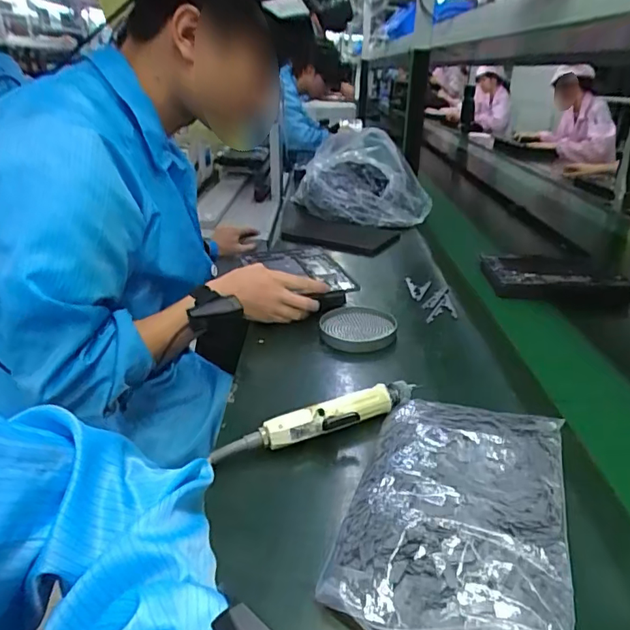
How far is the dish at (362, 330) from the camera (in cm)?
75.0
